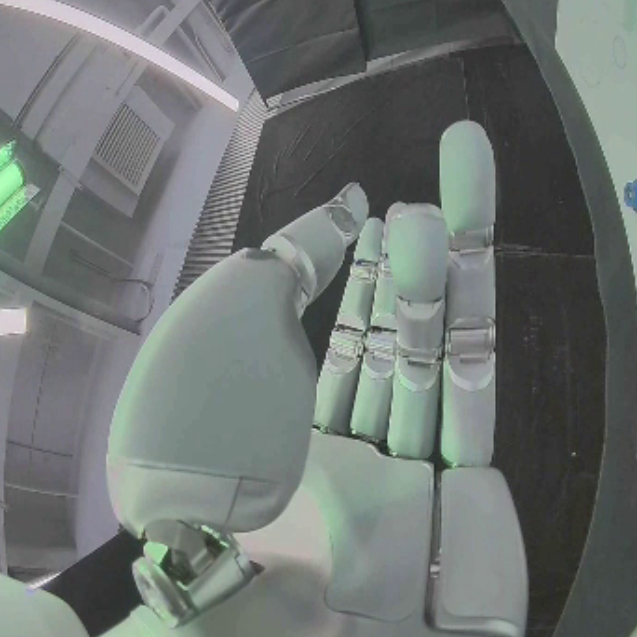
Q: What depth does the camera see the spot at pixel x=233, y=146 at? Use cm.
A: 130.7cm
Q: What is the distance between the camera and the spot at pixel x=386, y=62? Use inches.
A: 36.0in
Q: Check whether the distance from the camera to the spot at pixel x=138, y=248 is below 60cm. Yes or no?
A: no
